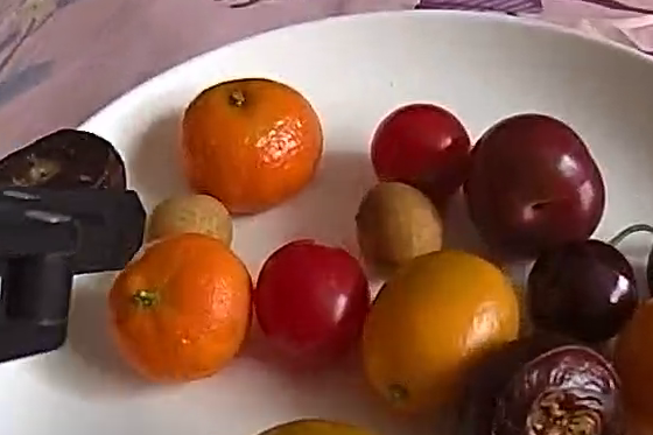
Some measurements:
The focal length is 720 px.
**Left or right: which direction should I push the passion fruit at 61,162 to widen its gap from the photo's centre line?**
left

**If an outpainting tool extended the scene outward past the passion fruit at 61,162, away from the tangerine at 251,140, which border would grow, right or left?**
left

